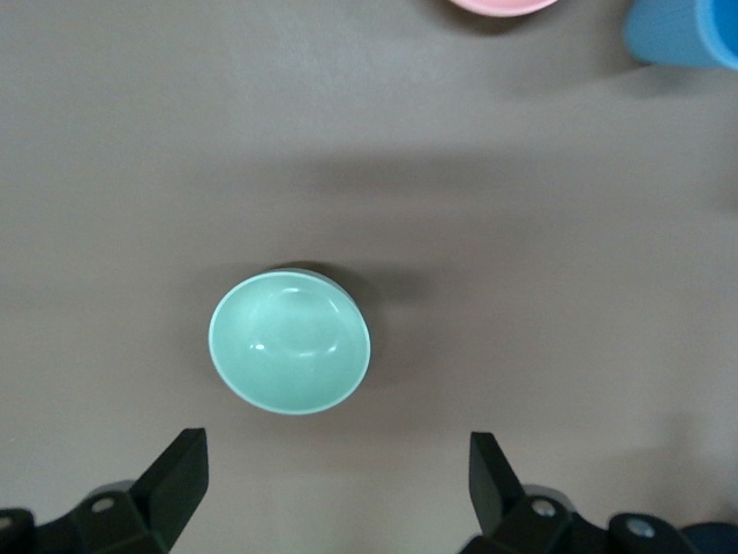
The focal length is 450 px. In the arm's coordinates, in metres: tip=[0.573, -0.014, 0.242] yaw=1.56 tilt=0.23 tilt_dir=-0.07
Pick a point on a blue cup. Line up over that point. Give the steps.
Blue cup: pixel (693, 34)
Spot straight below the gripper: (360, 252)
Gap right in the picture ≈ 0.194 m
Gap up in the picture ≈ 0.156 m
Picture right, in the arm's axes = (cos(yaw), sin(yaw)) = (cos(1.56), sin(1.56)) = (0.011, 1.000)
Picture up, in the arm's axes = (-sin(yaw), cos(yaw)) = (-1.000, 0.011)
Move = gap right × picture right + gap up × picture up = 0.194 × (0.011, 1.000) + 0.156 × (-1.000, 0.011) = (-0.154, 0.196) m
New position = tip + move = (0.573, -0.014) + (-0.154, 0.196) = (0.419, 0.182) m
Distance to move = √((-0.154)² + 0.196²) = 0.249 m
Lined up to begin with (within 0.02 m)? 0.249 ≥ 0.02, so no
